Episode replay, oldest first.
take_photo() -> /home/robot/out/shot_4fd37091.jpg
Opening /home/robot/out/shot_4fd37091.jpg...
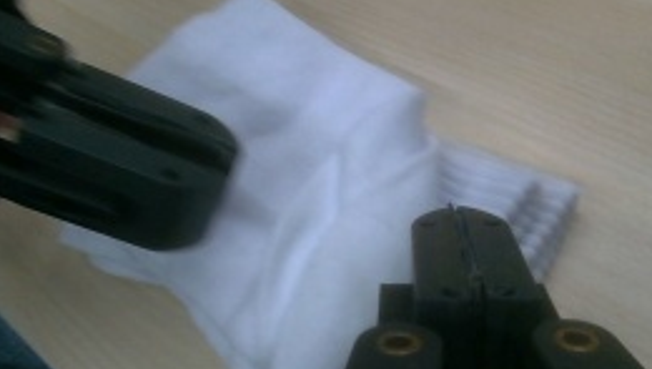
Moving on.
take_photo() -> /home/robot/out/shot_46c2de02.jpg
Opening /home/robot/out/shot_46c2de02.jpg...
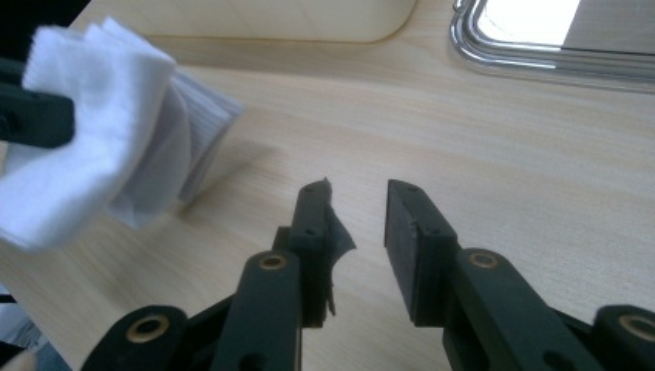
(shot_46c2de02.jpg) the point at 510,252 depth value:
0.139 metres
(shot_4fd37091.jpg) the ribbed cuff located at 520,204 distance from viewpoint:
0.129 metres
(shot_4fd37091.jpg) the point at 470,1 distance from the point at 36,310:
0.181 metres
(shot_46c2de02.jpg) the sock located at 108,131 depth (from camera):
0.128 metres
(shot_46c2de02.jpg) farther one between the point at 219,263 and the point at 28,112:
the point at 219,263
